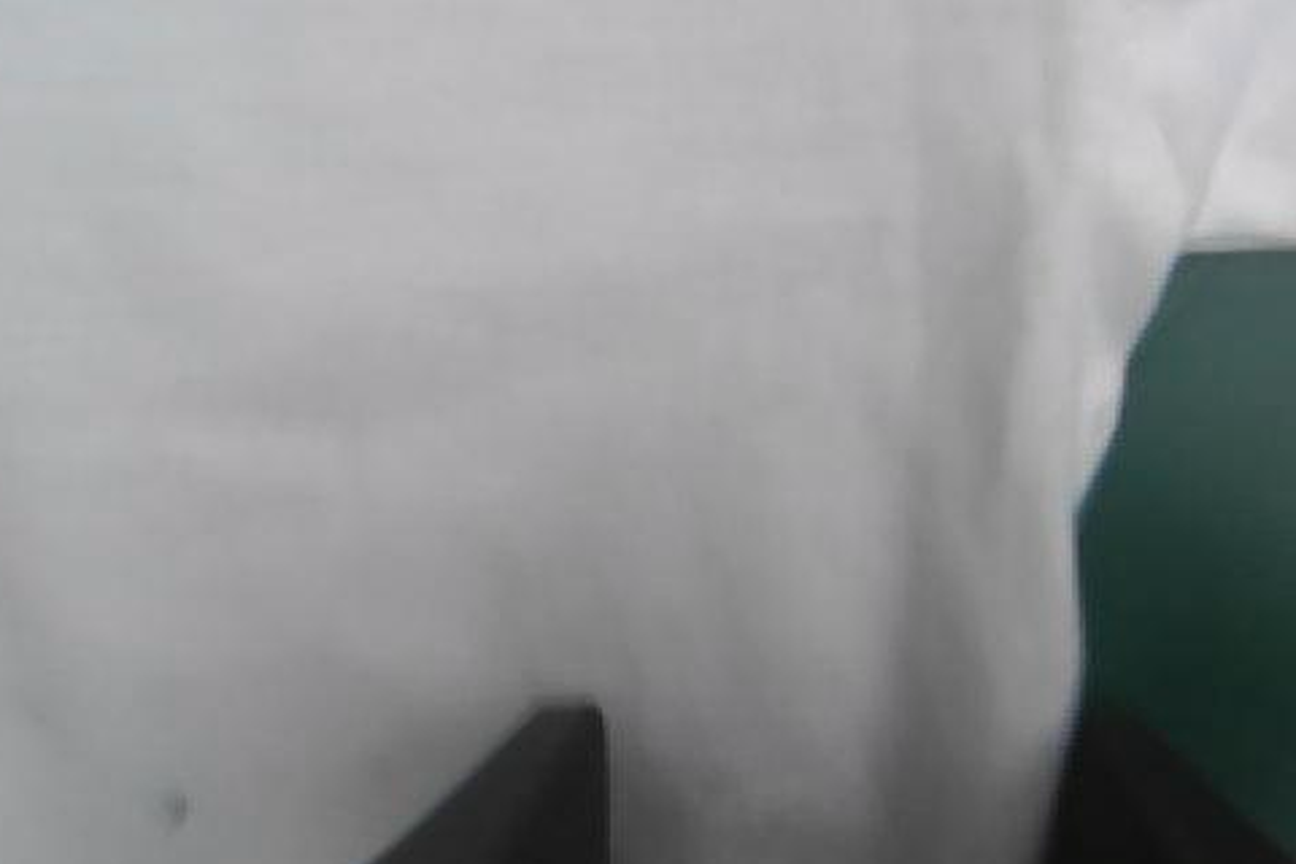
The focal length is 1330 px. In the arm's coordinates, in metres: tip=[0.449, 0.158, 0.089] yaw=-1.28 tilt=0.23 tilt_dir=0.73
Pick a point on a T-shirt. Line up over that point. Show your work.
T-shirt: at (503, 352)
Where the gripper would land: (839, 779)
Offset right in the image ~ -0.032 m
Offset up in the image ~ 0.040 m
Image right, in the arm's axes = (cos(yaw), sin(yaw)) = (cos(-1.28), sin(-1.28)) = (0.287, -0.958)
Image up, in the arm's axes = (-sin(yaw), cos(yaw)) = (0.958, 0.287)
Move = offset right * image right + offset up * image up = -0.032 * (0.287, -0.958) + 0.040 * (0.958, 0.287) = (0.029, 0.042) m
Target = tip + move = (0.449, 0.158) + (0.029, 0.042) = (0.478, 0.200) m
Length of the move = sqrt(0.029**2 + 0.042**2) = 0.051 m
Lined up before moving (within 0.02 m)? 0.051 >= 0.02, so no
